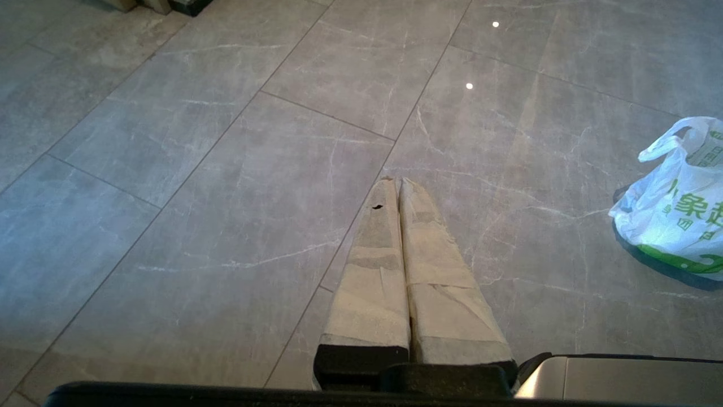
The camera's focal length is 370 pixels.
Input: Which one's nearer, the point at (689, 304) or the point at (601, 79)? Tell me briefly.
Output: The point at (689, 304) sits closer.
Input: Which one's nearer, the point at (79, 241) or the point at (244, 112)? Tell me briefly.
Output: The point at (79, 241) sits closer.
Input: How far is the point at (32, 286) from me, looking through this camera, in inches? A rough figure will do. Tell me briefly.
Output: The depth is 30 inches.
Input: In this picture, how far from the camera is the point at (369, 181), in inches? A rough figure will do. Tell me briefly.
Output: The point at (369, 181) sits about 34 inches away.
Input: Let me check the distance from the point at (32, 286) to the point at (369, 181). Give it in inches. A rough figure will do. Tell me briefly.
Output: 29 inches
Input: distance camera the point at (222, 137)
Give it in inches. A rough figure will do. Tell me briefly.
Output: 37 inches or so.
